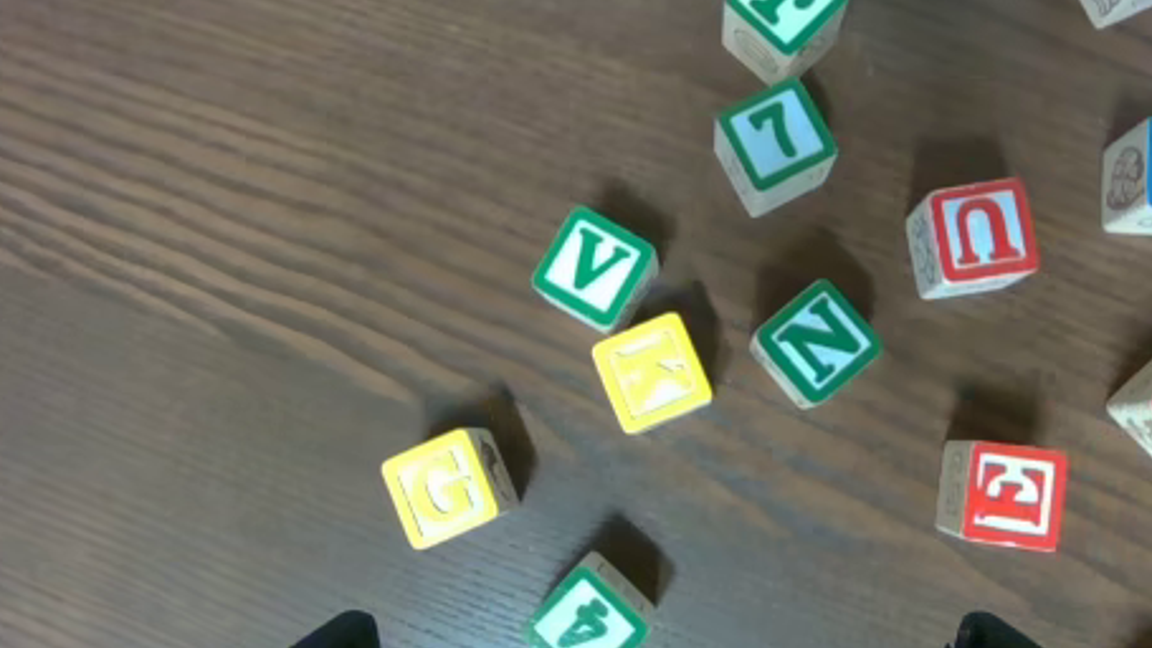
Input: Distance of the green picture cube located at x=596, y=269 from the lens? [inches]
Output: 10.3 in
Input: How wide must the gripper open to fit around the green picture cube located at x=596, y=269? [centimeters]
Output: 3.2 cm
